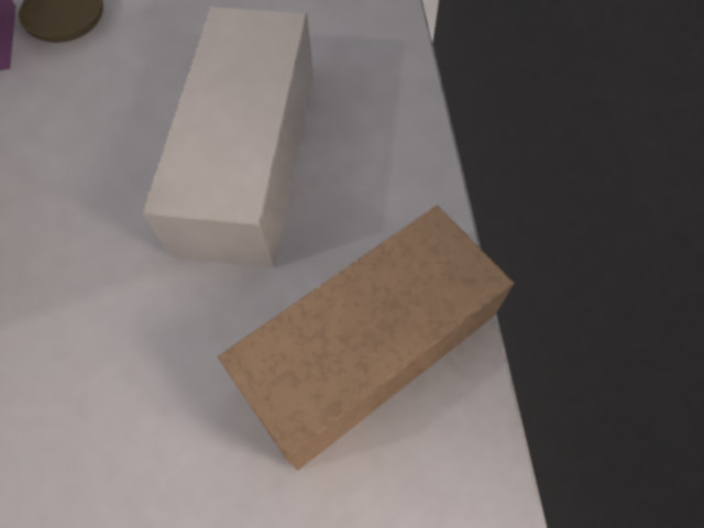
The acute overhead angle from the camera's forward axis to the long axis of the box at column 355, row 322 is 55 degrees.
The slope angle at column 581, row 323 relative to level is 90 degrees.
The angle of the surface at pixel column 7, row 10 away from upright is 0 degrees.
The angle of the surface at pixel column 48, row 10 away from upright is 90 degrees.
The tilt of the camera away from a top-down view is 26 degrees.
